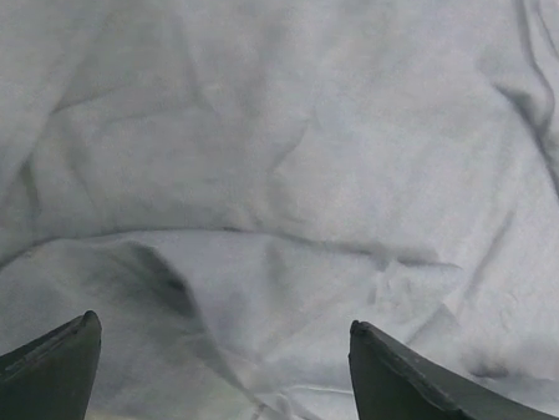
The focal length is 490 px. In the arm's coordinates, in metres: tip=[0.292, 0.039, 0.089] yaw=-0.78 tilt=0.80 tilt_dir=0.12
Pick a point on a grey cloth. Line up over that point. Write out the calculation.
Grey cloth: pixel (239, 162)
Where the gripper would land: (141, 274)
Gap right in the picture ≈ 0.044 m
Gap up in the picture ≈ 0.045 m
Picture right, in the arm's axes = (cos(yaw), sin(yaw)) = (cos(-0.78), sin(-0.78)) = (0.711, -0.703)
Picture up, in the arm's axes = (-sin(yaw), cos(yaw)) = (0.703, 0.711)
Move = gap right × picture right + gap up × picture up = 0.044 × (0.711, -0.703) + 0.045 × (0.703, 0.711) = (0.063, 0.001) m
Target = tip + move = (0.292, 0.039) + (0.063, 0.001) = (0.355, 0.040) m
Distance to move = √(0.063² + 0.001²) = 0.063 m
Lined up to begin with (within 0.02 m)? 0.063 ≥ 0.02, so no
